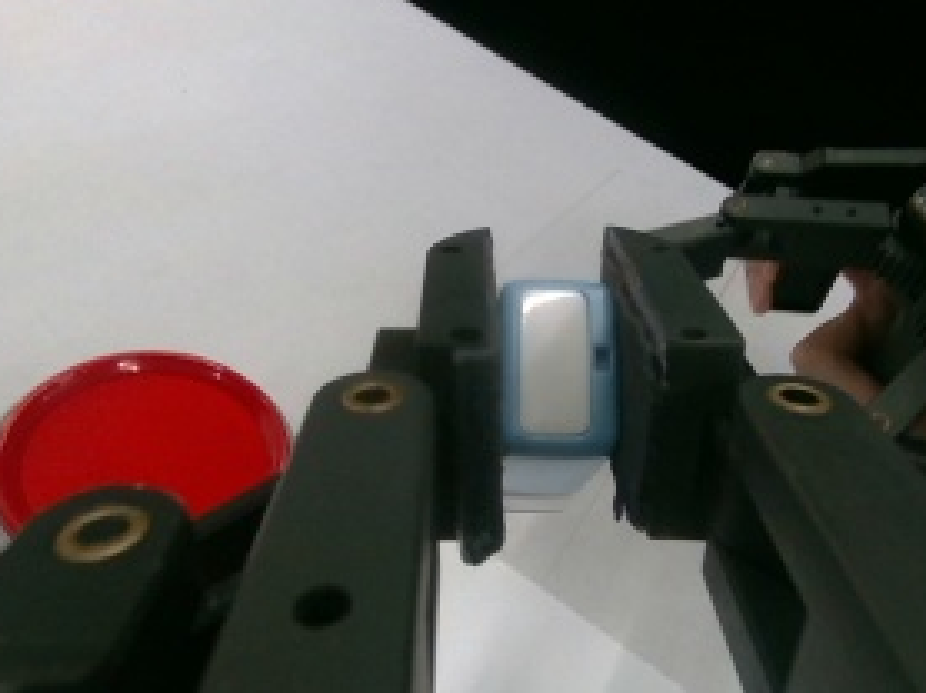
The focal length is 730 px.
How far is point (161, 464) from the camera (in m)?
0.199
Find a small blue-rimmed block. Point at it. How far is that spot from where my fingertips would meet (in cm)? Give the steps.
Where the fingertips would meet: pixel (528, 328), depth ≈ 10.8 cm
Small blue-rimmed block: pixel (557, 314), depth ≈ 10.5 cm
Ahead = object depth − fingertip depth = 10.5 − 10.8 = -0.3 cm
Right of the fingertips ≈ 0.4 cm
Down from the fingertips ≈ -0.2 cm
Distance = √(ahead² + right² + down²) = √((-0.3)² + 0.4² + (-0.2)²) = 0.5 cm
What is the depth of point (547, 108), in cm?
47.6
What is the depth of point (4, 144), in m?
0.282
